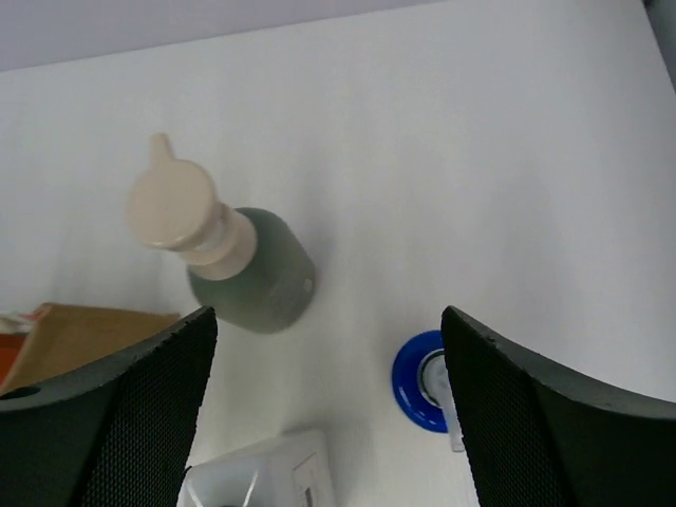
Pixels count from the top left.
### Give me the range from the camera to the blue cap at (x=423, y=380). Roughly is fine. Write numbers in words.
two hundred sixteen millimetres

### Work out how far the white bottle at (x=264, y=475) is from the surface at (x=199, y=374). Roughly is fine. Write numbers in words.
ninety-nine millimetres

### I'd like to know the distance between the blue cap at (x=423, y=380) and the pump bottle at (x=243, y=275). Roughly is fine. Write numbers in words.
one hundred twenty-four millimetres

